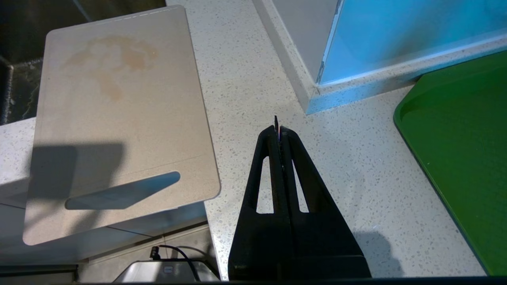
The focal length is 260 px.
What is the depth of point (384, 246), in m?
0.302
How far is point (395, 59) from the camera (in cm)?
34.0
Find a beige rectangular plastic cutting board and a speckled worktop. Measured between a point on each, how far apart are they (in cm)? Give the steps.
Beige rectangular plastic cutting board: pixel (119, 114), depth: about 38.8 cm
Speckled worktop: pixel (253, 79), depth: about 40.8 cm
Offset in the image plane: about 21.5 cm
Depth offset = 40.8 - 38.8 = 2.0 cm
Straight-line distance = sqrt(offset in the image plane^2 + depth offset^2) = sqrt(21.5^2 + 2.0^2) = 21.6 cm
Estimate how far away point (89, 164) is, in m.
0.357
